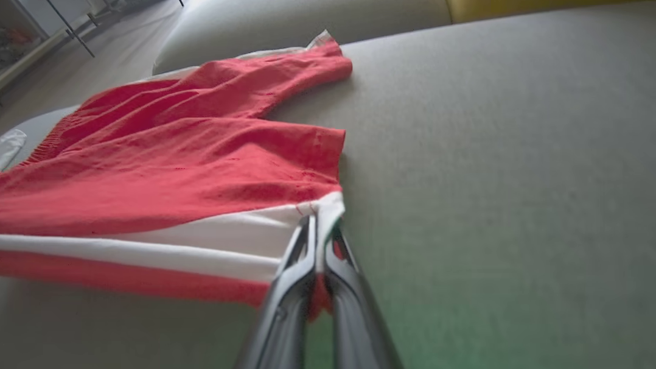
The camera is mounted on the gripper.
How distant is the surface at x=202, y=92 from the surface at x=404, y=8?
Approx. 15 inches.
What is the depth value of the surface at x=403, y=35?
Approx. 12 inches.
Tell me the distance between the surface at x=32, y=332 and the surface at x=78, y=275.
Approx. 4 inches.
i need the depth for the surface at x=585, y=284
Approx. 5 inches.
What is the depth value of the surface at x=78, y=275?
Approx. 5 inches.
